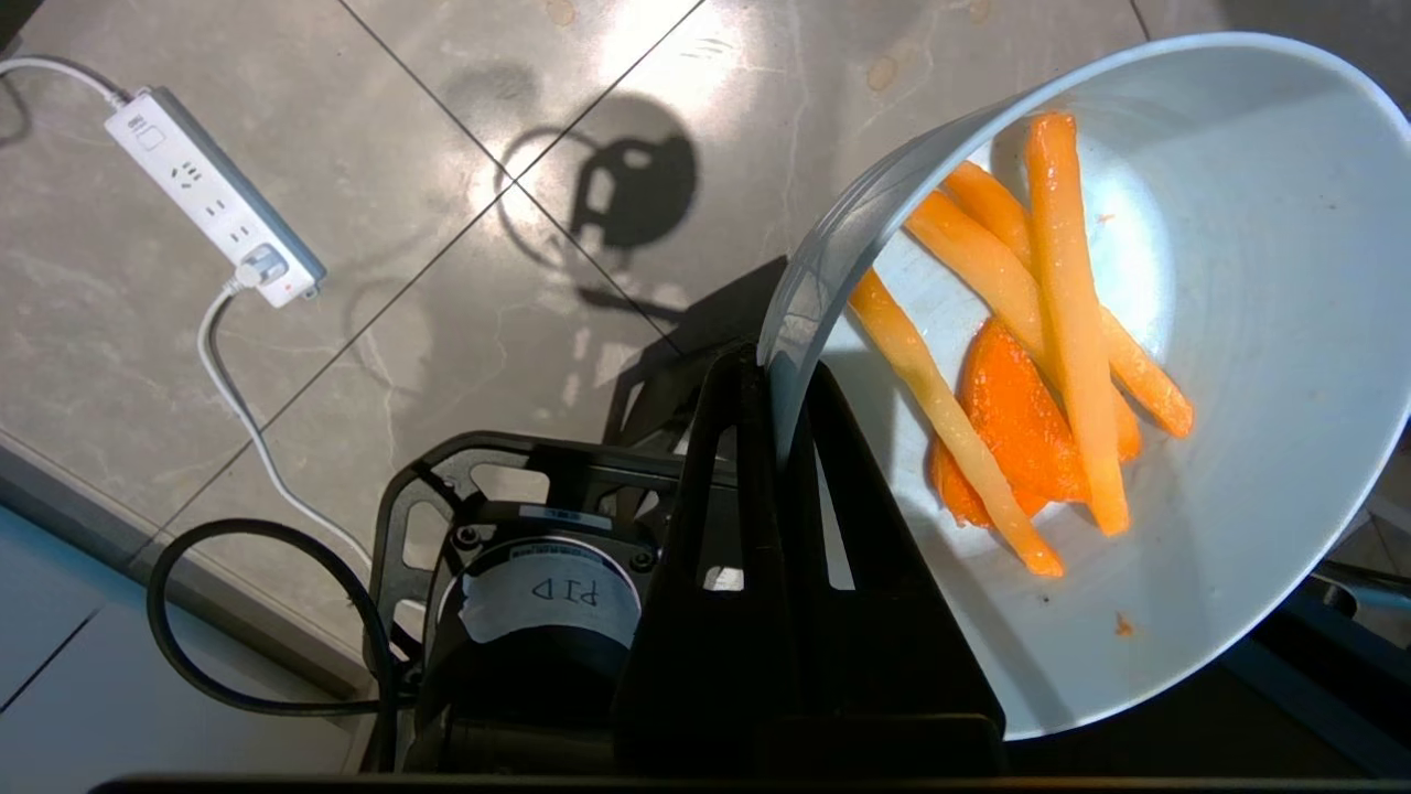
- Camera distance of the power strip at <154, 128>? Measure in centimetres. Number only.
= 64.9
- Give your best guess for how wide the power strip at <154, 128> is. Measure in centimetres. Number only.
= 6.4
